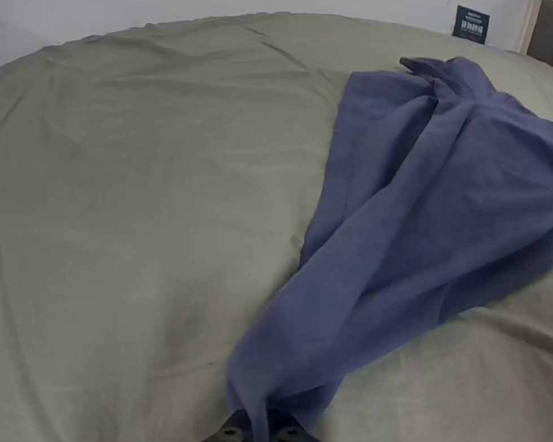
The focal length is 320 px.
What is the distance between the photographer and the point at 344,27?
0.697 metres

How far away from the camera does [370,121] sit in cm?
29.5

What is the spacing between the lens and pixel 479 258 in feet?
0.573

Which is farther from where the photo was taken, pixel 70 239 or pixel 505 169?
pixel 505 169

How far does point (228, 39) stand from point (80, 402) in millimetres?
596

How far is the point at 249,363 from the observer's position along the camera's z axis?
5.10 inches

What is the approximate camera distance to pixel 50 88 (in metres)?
0.407

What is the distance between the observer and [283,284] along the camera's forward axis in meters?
0.170

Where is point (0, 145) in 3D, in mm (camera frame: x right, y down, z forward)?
(-327, -107, 287)

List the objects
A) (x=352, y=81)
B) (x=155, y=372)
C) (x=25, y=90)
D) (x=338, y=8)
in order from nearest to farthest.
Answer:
(x=155, y=372) < (x=352, y=81) < (x=25, y=90) < (x=338, y=8)

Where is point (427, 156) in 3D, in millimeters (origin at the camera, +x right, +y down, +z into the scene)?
(113, -51, 225)

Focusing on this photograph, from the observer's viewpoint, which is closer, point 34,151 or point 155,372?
point 155,372

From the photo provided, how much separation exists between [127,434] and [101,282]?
3.53 inches

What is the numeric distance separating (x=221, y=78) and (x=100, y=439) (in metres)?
0.382

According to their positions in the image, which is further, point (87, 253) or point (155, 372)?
point (87, 253)

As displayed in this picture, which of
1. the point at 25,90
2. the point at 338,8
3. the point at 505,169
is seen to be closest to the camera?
the point at 505,169

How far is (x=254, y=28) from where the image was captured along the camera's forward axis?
24.71 inches

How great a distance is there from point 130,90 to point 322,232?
0.313 metres

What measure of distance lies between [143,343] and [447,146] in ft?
0.861

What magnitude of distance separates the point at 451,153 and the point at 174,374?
257 mm

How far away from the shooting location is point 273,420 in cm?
9.4

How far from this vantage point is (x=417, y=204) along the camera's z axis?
202 millimetres

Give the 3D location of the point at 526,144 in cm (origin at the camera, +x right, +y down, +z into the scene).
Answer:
(26.3, -9.2, 27.1)
